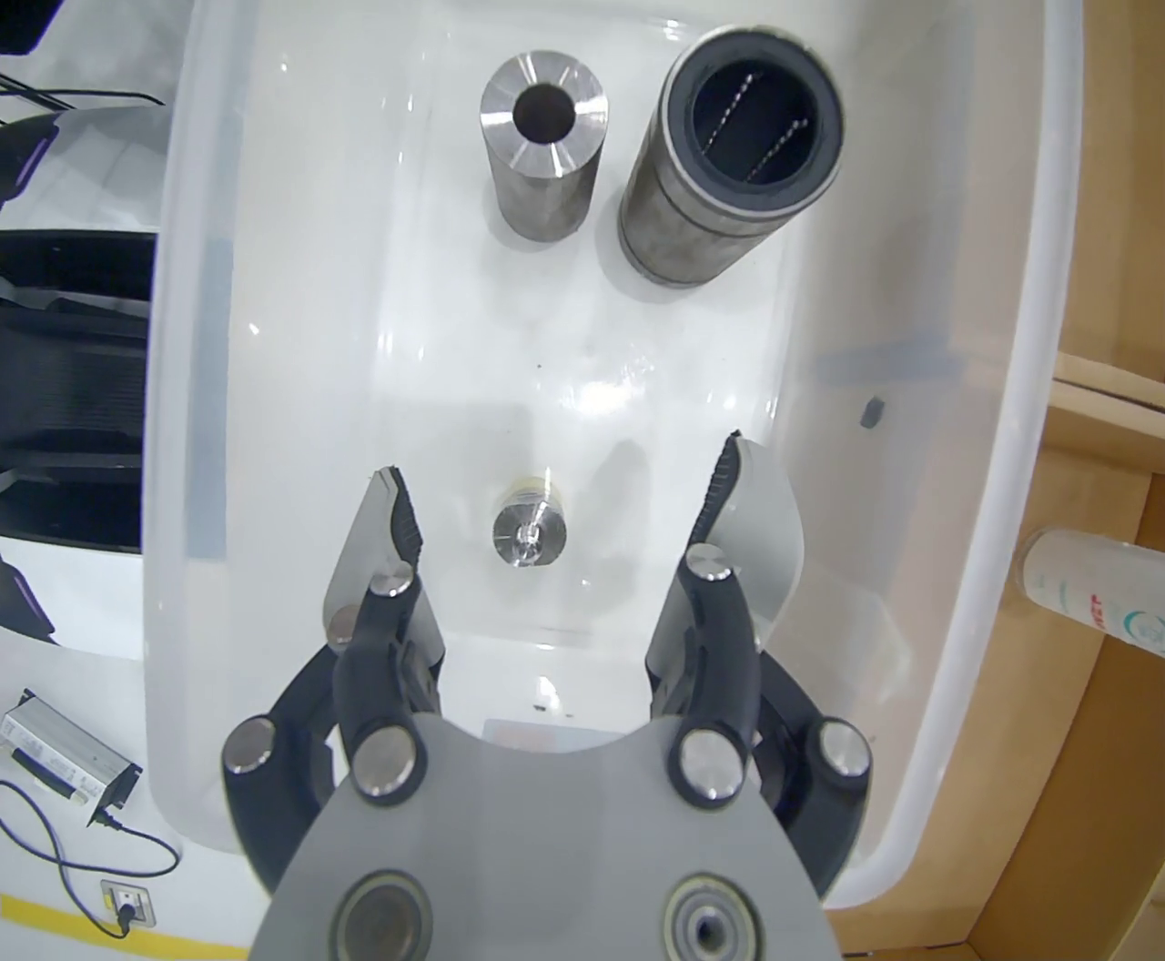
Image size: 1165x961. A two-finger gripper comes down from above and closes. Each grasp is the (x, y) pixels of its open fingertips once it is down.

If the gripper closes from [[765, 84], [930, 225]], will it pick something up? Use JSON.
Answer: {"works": false, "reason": "finger_hits_object"}

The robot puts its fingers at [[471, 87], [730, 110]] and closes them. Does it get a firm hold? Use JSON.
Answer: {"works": false, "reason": "finger_hits_object"}

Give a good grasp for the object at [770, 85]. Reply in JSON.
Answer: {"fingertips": [[622, 105], [800, 249]]}

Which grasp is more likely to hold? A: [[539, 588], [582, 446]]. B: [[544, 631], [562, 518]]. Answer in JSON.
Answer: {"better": "A", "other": "finger_hits_object"}

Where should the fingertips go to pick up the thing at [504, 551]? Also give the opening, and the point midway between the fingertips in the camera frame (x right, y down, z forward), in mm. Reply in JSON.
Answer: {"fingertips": [[477, 502], [593, 521]], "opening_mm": 47, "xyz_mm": [-14, 20, 175]}

